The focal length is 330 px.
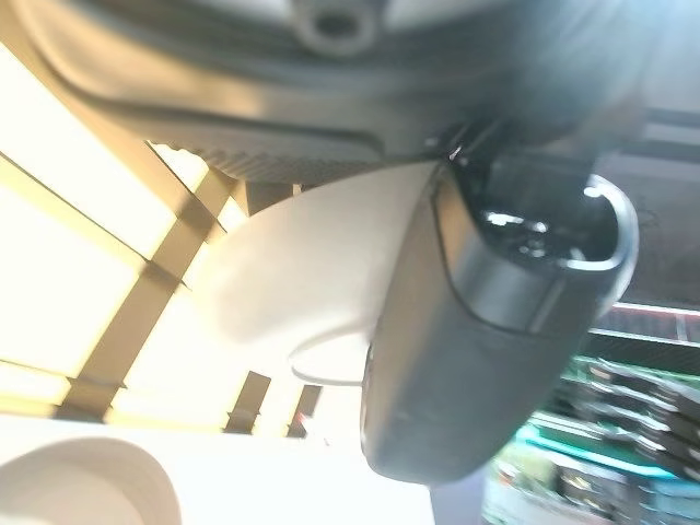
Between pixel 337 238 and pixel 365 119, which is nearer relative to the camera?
pixel 365 119

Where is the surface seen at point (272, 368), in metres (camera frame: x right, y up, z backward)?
(-0.027, -0.026, -0.096)

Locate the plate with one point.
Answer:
[317, 284]

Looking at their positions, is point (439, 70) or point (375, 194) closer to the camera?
point (439, 70)

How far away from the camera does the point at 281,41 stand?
40 millimetres

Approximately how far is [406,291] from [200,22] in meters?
0.050

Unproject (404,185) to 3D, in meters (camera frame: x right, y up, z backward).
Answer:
(0.007, 0.017, -0.062)

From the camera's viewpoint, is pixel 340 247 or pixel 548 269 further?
pixel 340 247

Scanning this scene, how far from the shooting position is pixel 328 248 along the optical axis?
0.072 meters

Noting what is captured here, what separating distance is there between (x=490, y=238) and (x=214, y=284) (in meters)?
0.068

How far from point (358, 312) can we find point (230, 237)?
1.42 inches

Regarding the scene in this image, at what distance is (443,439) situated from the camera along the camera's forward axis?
73mm

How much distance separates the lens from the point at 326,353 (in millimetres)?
90

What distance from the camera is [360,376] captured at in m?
0.103

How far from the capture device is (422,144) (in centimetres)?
5.3

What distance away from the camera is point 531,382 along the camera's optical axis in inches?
2.36

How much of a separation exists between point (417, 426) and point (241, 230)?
5.9cm

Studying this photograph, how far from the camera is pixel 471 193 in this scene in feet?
0.166
